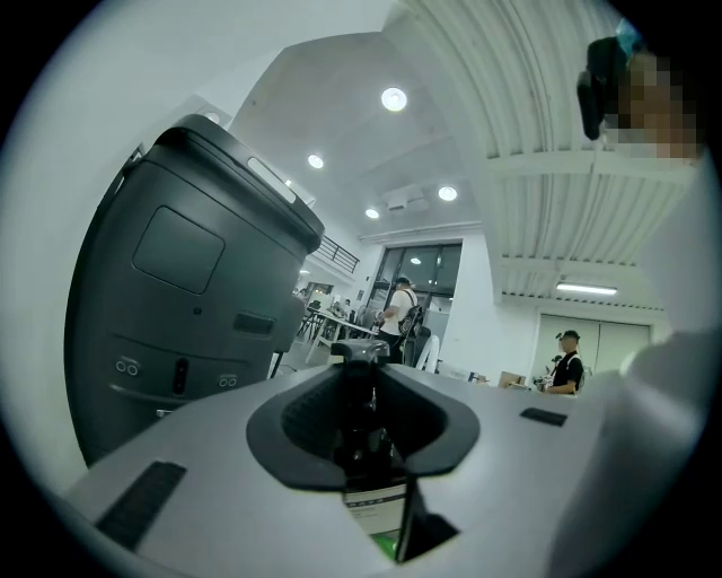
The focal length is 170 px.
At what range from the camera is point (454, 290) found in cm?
440.6

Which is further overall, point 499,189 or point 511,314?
point 511,314

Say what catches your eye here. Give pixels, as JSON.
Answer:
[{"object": "bottle", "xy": [381, 515]}]

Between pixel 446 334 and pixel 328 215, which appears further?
pixel 328 215

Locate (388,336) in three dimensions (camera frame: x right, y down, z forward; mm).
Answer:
(375, 662, 2012)

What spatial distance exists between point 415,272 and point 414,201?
2.25 m

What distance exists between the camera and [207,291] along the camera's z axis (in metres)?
0.27

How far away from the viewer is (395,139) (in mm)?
3115

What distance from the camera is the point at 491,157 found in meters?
1.13

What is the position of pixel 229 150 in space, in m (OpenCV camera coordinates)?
(-0.225, -0.233, 0.207)

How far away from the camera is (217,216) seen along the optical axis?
0.877 ft

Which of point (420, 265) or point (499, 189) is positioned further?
point (420, 265)

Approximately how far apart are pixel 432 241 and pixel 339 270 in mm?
3461

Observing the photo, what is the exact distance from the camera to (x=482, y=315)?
11.455 feet

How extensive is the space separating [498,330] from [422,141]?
4537 mm

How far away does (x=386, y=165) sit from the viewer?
12.675ft

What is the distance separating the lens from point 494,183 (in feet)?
4.13

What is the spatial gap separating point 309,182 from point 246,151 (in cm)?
587.5
